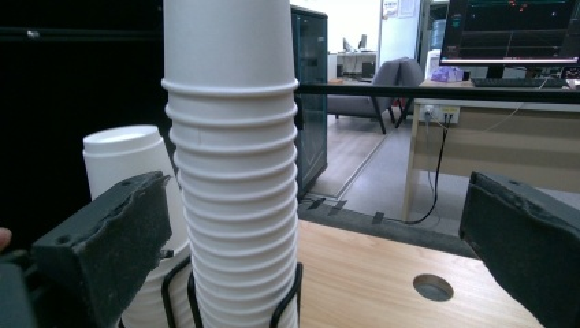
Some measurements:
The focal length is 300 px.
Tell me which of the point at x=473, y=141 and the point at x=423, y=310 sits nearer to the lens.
point at x=423, y=310
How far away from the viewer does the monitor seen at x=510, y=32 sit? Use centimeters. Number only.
145.5
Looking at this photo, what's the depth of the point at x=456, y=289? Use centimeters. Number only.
39.6
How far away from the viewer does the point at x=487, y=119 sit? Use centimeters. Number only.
133.0
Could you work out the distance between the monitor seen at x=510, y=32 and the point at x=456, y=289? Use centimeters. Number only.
159.7
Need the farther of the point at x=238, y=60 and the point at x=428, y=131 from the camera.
point at x=428, y=131
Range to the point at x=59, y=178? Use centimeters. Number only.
104.8
